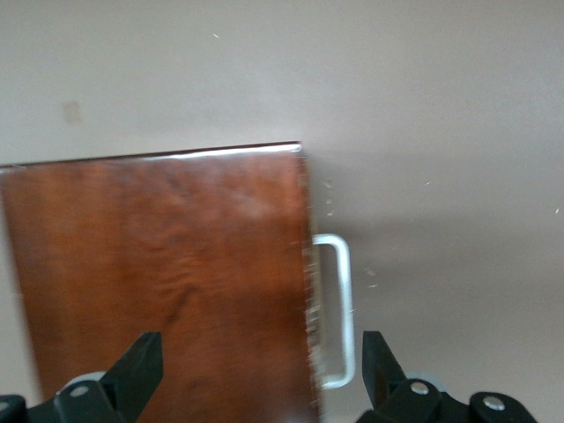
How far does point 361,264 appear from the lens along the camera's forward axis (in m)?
0.499

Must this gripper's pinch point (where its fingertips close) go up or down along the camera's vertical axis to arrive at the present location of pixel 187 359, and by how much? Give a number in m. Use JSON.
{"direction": "down", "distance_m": 0.067}

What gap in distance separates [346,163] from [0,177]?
0.380 meters

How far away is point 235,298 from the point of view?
0.292 m

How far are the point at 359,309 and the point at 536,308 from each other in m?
0.260

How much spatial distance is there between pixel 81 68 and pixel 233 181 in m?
0.354

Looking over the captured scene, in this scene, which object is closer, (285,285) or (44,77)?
(285,285)

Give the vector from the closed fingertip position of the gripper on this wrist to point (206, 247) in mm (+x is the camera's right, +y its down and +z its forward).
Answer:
(-55, -36, 121)

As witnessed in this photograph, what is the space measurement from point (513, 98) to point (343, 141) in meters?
0.235

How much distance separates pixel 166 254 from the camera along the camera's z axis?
0.287 meters

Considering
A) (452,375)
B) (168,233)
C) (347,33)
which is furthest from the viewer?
(452,375)

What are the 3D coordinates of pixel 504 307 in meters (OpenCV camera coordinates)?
(0.326, 0.136, 0.502)

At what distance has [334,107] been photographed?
0.465 m

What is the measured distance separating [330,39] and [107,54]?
30.4 cm

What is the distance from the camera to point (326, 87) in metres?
0.462

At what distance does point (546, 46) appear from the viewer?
445mm

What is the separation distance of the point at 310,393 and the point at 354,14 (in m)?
0.453

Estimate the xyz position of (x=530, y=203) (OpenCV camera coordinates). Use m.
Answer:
(0.347, -0.017, 0.477)

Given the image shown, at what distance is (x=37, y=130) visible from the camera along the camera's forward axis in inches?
19.05

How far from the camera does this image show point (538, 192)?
18.67 inches

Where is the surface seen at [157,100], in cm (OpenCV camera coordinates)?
(-17.7, -15.9, 47.2)

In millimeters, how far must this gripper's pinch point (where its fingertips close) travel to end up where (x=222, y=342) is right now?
150

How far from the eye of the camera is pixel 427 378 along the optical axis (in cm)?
52.4

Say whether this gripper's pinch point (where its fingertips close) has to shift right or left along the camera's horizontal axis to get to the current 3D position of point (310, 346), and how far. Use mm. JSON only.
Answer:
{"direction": "right", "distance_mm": 33}

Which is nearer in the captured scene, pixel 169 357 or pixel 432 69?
pixel 169 357

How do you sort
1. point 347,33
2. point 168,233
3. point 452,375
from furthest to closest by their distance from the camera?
1. point 452,375
2. point 347,33
3. point 168,233

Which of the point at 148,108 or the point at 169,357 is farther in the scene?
the point at 148,108
